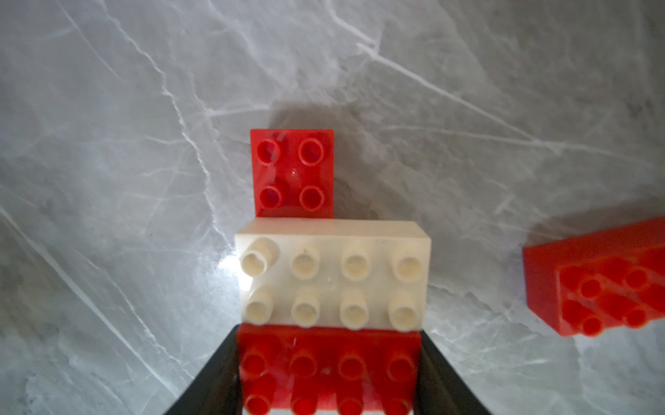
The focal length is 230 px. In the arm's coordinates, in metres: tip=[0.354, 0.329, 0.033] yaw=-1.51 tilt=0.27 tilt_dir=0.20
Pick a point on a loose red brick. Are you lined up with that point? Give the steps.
Loose red brick: pixel (605, 283)
Where the gripper would land: (331, 339)
Error right in the picture: about 0.108 m
Error up in the picture: about 0.024 m
Picture right, in the arm's axes = (cos(yaw), sin(yaw)) = (cos(-1.51), sin(-1.51)) = (0.061, -0.998)
Picture up, in the arm's axes = (-sin(yaw), cos(yaw)) = (0.998, 0.061)
Move = error right * picture right + error up * picture up = 0.108 * (0.061, -0.998) + 0.024 * (0.998, 0.061) = (0.031, -0.106) m
Goal = tip + move = (0.354, 0.329) + (0.031, -0.106) = (0.385, 0.223) m
Distance to move = sqrt(0.031^2 + (-0.106)^2) = 0.110 m
Lined up (within 0.02 m)? 0.110 >= 0.02, so no
